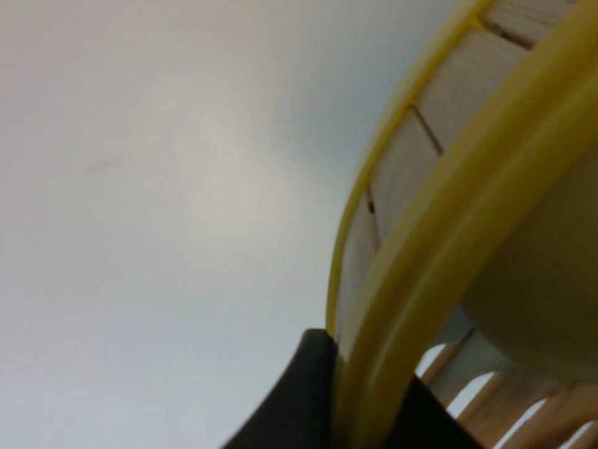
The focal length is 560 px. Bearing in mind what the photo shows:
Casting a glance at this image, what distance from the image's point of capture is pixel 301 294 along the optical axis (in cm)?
26.2

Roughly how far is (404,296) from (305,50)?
0.171 metres

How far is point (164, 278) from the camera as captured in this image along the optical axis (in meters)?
0.260

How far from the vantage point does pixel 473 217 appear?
0.225ft

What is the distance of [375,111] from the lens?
0.233m

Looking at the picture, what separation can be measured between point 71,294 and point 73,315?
11mm

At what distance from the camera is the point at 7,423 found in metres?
0.284

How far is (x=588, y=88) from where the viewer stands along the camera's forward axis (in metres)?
0.064

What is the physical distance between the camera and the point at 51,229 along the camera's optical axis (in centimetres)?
25.2

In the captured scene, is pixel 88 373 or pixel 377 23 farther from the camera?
pixel 88 373

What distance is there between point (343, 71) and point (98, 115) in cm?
10.0

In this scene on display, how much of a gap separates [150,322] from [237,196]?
75 mm

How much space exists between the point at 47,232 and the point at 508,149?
229mm

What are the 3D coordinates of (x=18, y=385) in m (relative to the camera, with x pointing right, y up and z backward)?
(-0.133, -0.077, -0.277)

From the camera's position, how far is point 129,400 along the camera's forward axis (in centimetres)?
28.1

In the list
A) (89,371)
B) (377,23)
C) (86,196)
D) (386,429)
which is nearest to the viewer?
(386,429)

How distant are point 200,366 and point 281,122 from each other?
0.409ft

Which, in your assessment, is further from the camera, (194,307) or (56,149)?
(194,307)

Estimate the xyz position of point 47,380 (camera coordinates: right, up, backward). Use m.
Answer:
(-0.120, -0.074, -0.277)

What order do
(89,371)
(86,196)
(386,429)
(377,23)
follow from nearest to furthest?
(386,429) < (377,23) < (86,196) < (89,371)

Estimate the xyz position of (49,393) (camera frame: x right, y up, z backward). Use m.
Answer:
(-0.120, -0.082, -0.279)

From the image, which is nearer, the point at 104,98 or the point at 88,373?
the point at 104,98

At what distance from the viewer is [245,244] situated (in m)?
0.254
